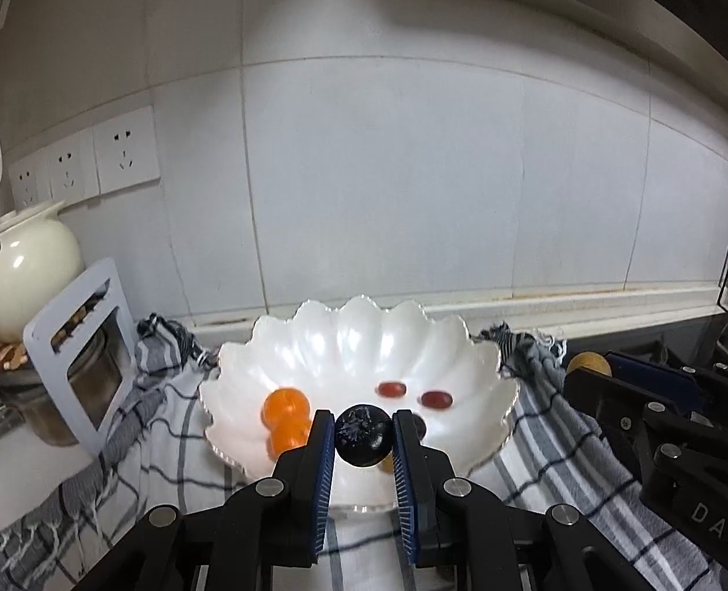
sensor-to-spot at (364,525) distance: 23.8 cm
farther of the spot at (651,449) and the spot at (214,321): the spot at (214,321)
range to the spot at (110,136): 31.2 cm
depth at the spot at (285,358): 38.8 cm
